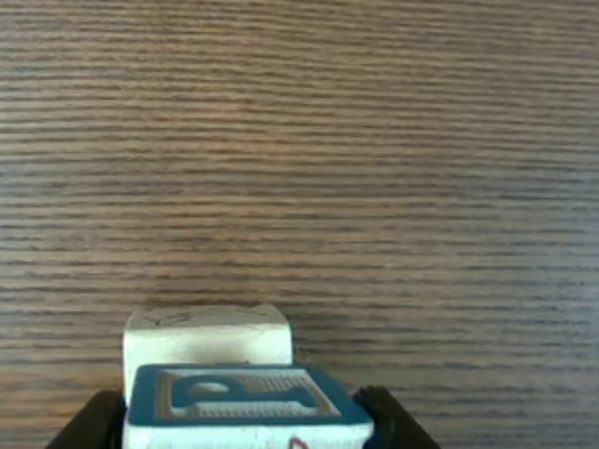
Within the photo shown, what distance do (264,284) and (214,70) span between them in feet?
0.163

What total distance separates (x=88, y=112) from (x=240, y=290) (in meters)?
0.052

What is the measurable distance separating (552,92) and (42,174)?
120 mm

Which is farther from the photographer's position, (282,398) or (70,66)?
(70,66)

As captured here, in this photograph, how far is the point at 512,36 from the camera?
156mm

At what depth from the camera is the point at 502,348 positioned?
15.8 cm

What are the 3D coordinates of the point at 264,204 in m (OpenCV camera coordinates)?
(-0.008, -0.005, 0.148)

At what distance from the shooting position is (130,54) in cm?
14.2

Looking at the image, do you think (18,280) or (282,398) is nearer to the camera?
(282,398)

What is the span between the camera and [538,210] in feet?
0.520

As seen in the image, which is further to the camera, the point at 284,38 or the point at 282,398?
the point at 284,38

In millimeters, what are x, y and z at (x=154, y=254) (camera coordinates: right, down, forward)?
(-33, 7, 144)

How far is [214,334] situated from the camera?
0.375 feet

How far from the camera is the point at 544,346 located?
0.524 ft

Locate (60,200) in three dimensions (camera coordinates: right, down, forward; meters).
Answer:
(-0.053, -0.005, 0.140)

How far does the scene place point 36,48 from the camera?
138 millimetres

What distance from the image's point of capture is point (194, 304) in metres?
0.145

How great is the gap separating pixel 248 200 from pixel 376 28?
1.96 inches

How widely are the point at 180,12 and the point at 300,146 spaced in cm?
4.1

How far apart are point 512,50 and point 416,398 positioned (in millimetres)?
85

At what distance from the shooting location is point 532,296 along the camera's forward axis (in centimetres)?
15.9
